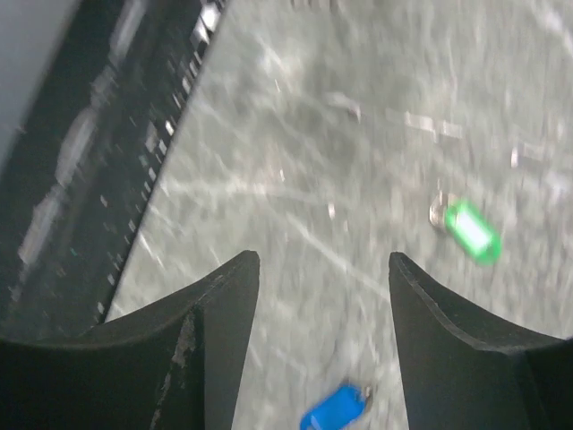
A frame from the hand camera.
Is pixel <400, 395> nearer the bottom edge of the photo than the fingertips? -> yes
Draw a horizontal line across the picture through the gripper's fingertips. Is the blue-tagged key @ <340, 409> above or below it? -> below
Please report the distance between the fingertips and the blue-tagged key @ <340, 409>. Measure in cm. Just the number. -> 15.6
